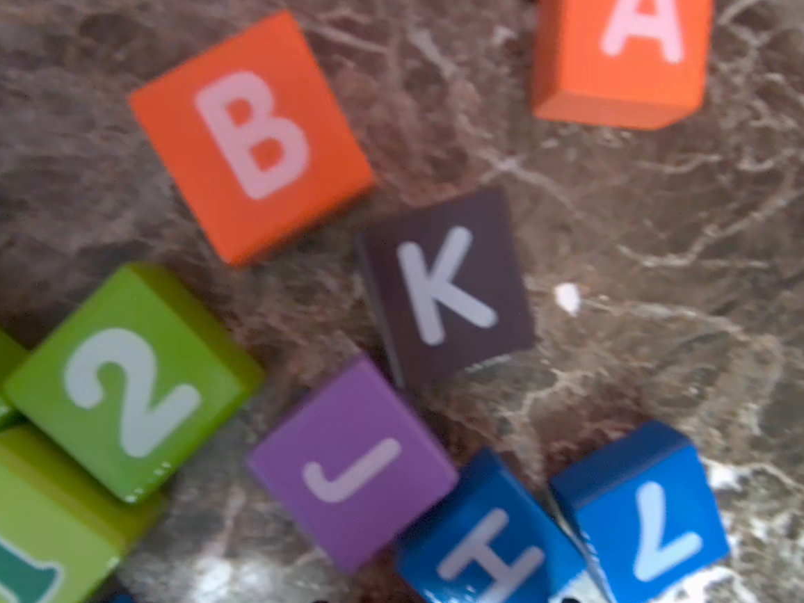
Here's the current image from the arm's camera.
Which way would a fan aimed from the orange cube at pixel (242, 118) at the blue block at pixel (487, 556) push the air, right or left as seen by the camera? right
If a card slides sideways across the lens and the orange cube at pixel (242, 118) is still visible after the blue block at pixel (487, 556) is hidden, which side did the card come from, left or right? right
Rotate this image 180 degrees: would the blue block at pixel (487, 556) then appear higher than the orange cube at pixel (242, 118)? yes
